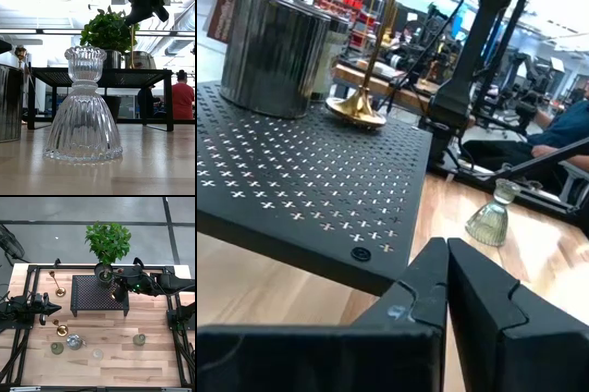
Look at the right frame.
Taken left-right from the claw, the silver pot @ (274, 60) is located 4.9 inches to the left.
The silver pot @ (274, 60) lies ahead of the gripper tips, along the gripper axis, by 8.4 inches.
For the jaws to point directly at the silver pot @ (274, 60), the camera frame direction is up.
